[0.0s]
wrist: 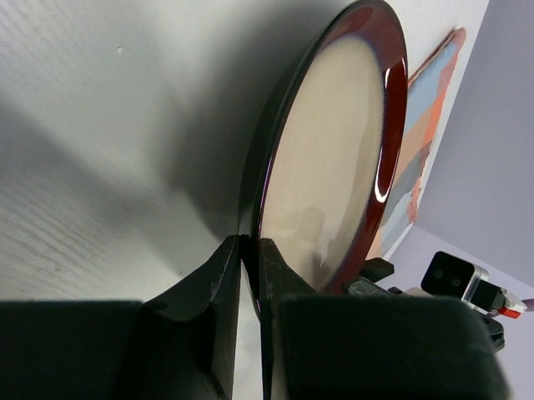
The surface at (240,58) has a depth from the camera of 152 millimetres.
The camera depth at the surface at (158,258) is 177 millimetres.
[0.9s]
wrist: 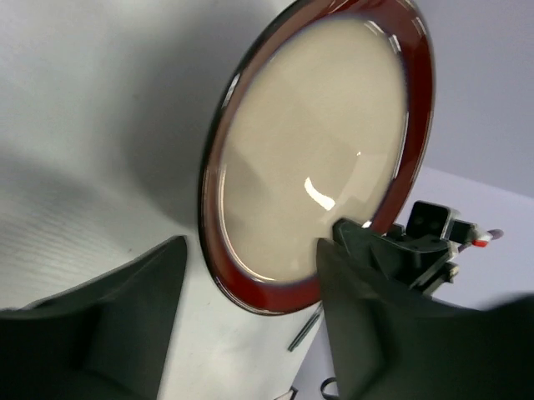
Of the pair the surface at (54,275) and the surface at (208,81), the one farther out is the surface at (208,81).
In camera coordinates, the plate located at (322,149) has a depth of 230 millimetres.
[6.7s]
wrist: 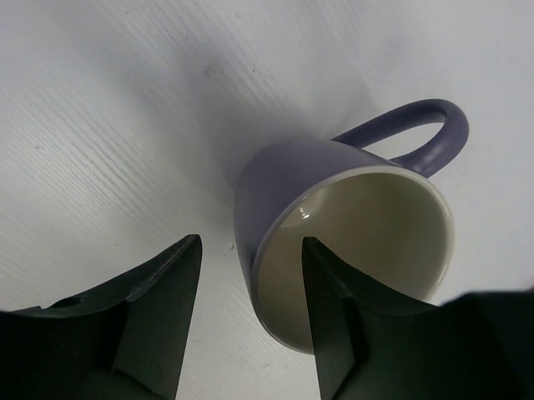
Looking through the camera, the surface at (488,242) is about 270 millimetres away.
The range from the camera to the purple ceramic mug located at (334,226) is 198 millimetres.
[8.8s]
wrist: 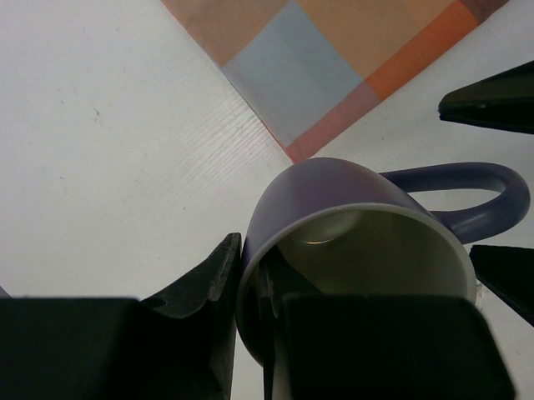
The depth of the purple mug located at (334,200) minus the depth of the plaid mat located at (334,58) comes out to -213 millimetres.
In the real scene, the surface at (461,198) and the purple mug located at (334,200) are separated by 293 millimetres, point to point.
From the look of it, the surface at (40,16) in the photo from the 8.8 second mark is 346 millimetres from the camera.
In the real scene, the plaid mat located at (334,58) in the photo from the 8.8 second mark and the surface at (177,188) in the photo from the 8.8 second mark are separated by 216 millimetres, point to point.
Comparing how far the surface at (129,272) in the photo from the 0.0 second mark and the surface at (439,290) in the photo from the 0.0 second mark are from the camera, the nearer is the surface at (129,272) in the photo from the 0.0 second mark.
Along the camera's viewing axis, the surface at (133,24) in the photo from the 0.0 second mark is 110 millimetres out.
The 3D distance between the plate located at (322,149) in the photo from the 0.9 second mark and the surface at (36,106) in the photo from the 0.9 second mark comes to 167 millimetres.
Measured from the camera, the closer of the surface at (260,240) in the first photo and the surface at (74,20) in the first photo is the surface at (74,20) in the first photo.
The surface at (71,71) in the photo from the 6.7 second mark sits 168 millimetres from the camera.
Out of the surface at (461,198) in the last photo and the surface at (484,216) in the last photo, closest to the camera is the surface at (484,216) in the last photo.
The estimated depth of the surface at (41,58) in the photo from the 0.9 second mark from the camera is 123 millimetres.
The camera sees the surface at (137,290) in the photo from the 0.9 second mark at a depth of 90 millimetres.
